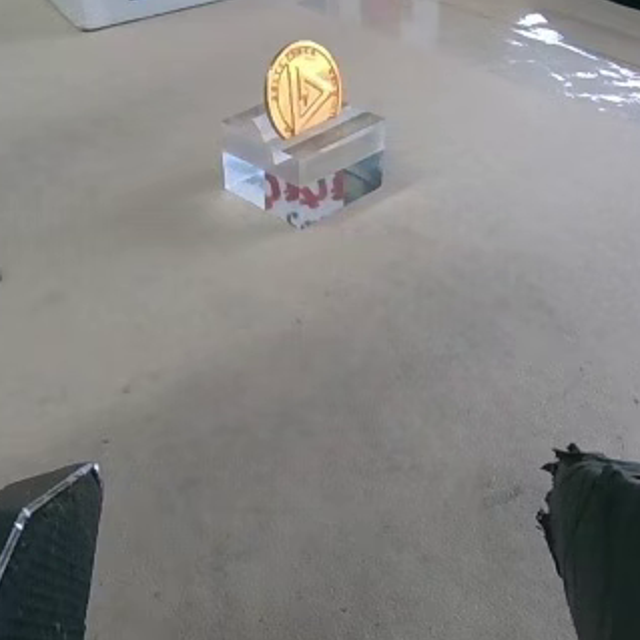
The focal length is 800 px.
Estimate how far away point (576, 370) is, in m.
0.16
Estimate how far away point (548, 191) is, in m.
0.21
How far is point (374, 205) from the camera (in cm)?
21.1
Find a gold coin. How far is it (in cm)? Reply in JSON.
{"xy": [305, 89], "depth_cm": 19.3}
